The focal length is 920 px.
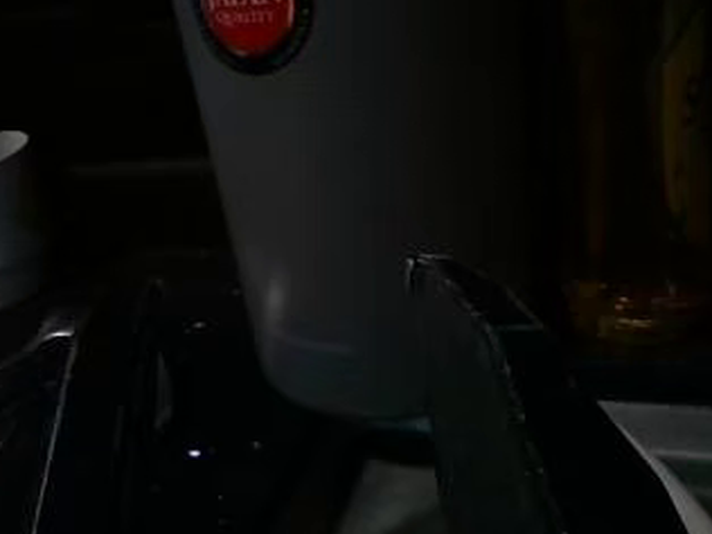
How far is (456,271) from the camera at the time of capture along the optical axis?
4.16 inches

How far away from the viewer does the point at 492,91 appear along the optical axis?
302mm

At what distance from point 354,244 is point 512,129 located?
0.224 ft

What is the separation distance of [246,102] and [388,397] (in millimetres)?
118

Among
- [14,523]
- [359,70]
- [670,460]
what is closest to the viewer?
[14,523]

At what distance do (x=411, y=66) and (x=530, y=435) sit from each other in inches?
8.57

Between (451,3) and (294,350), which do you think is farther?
(294,350)

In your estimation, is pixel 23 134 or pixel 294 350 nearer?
pixel 294 350

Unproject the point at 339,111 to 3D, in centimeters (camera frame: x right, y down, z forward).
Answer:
(-0.6, -5.1, 28.6)

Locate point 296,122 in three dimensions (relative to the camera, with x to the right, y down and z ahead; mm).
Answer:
(-20, -48, 290)

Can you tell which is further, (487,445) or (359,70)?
(359,70)

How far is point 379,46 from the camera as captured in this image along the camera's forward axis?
0.909 ft

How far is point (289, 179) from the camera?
0.989ft

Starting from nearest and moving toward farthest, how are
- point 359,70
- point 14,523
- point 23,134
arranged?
point 14,523
point 359,70
point 23,134

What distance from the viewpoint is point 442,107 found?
0.961 ft

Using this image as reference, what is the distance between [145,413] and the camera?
8.3cm

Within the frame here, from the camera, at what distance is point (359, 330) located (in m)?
0.32

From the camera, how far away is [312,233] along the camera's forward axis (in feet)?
1.02

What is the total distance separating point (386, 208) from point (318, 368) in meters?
0.07

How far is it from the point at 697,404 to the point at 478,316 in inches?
10.46

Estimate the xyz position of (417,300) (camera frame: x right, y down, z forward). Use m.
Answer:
(0.007, 0.004, 0.116)

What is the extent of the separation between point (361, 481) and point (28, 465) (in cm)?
27.6

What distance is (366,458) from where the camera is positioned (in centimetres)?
34.9
